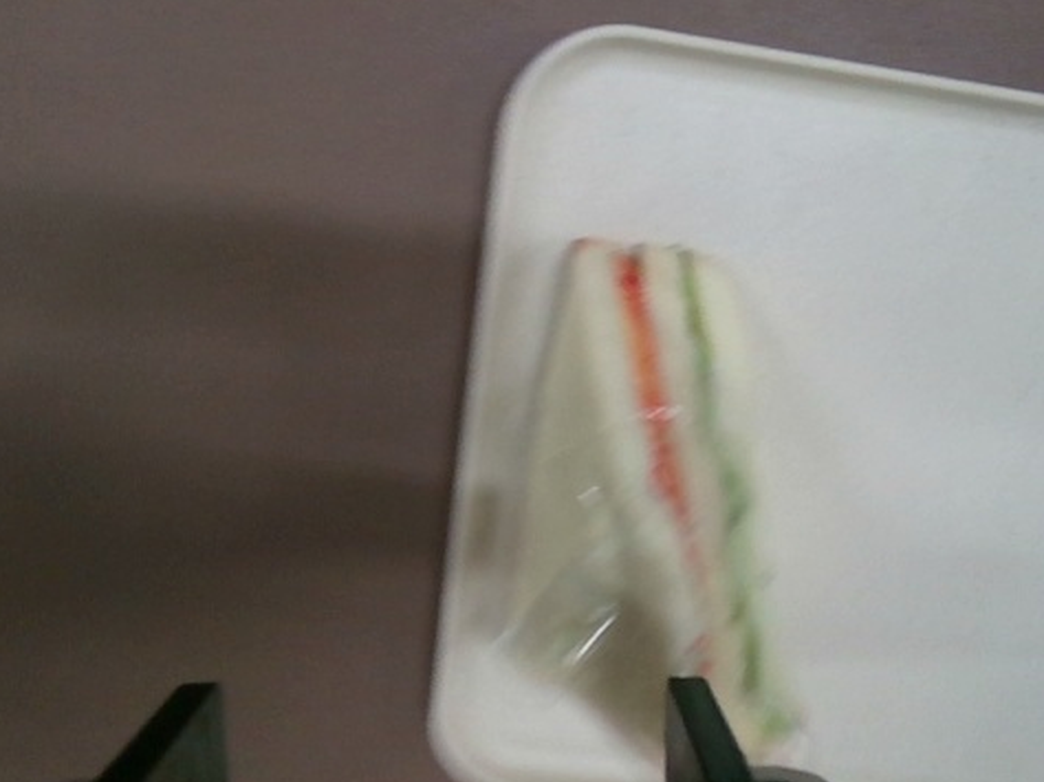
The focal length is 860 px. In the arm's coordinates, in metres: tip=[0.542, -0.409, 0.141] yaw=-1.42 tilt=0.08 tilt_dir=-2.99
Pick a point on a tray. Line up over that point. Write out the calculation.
Tray: at (1001, 285)
Going straight down, the gripper lands at: (520, 477)
Error right in the image ~ 0.158 m
Error up in the image ~ 0.064 m
Image right, in the arm's axes = (cos(yaw), sin(yaw)) = (cos(-1.42), sin(-1.42)) = (0.150, -0.989)
Image up, in the arm's axes = (-sin(yaw), cos(yaw)) = (0.989, 0.150)
Move = error right * image right + error up * image up = 0.158 * (0.150, -0.989) + 0.064 * (0.989, 0.150) = (0.087, -0.147) m
Goal = tip + move = (0.542, -0.409) + (0.087, -0.147) = (0.629, -0.556) m
Length of the move = sqrt(0.087**2 + (-0.147)**2) = 0.171 m
Already lined up (within 0.02 m)? 0.171 >= 0.02, so no
